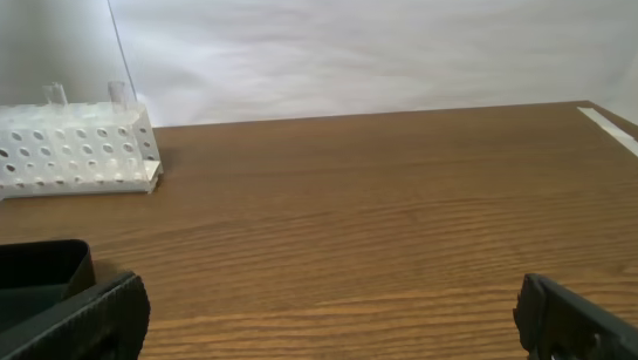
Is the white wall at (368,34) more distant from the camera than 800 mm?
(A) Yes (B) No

B

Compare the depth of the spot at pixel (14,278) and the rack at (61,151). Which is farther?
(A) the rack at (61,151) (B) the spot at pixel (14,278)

A

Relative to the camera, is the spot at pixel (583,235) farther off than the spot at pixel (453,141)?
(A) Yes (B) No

B

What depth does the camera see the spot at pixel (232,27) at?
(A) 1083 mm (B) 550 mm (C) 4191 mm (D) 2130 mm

B

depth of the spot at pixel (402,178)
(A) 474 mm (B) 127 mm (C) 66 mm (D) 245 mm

A

